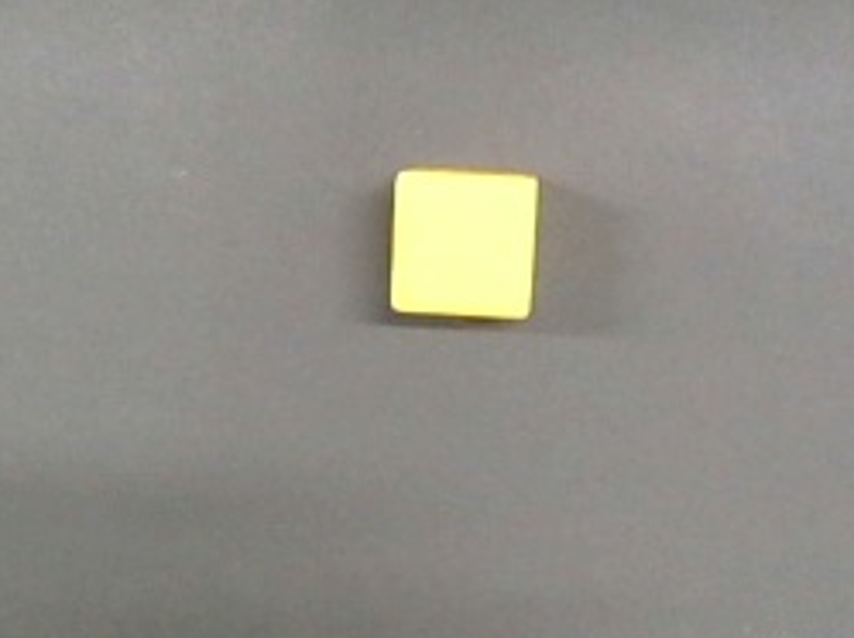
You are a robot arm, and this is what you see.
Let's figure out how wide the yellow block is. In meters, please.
0.051
